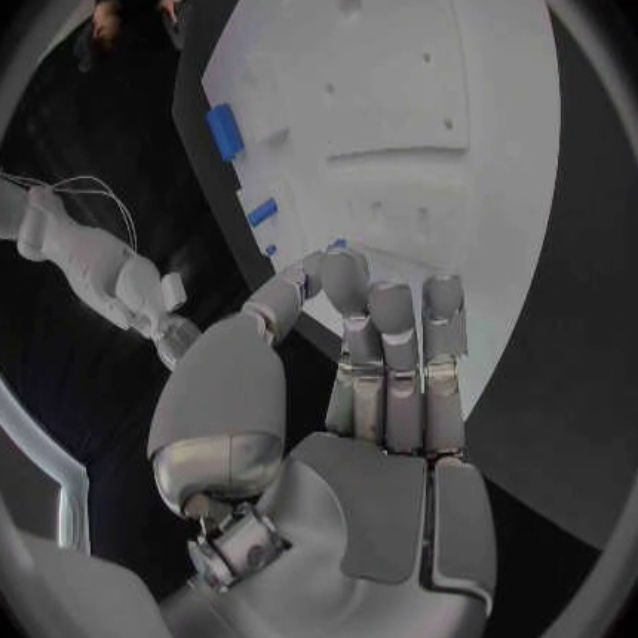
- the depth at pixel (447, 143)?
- around 3.1 inches
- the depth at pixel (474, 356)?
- around 5.7 inches
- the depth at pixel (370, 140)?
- around 4.4 inches
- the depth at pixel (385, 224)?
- around 5.6 inches
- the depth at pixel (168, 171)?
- around 17.8 inches
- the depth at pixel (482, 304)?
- around 4.6 inches
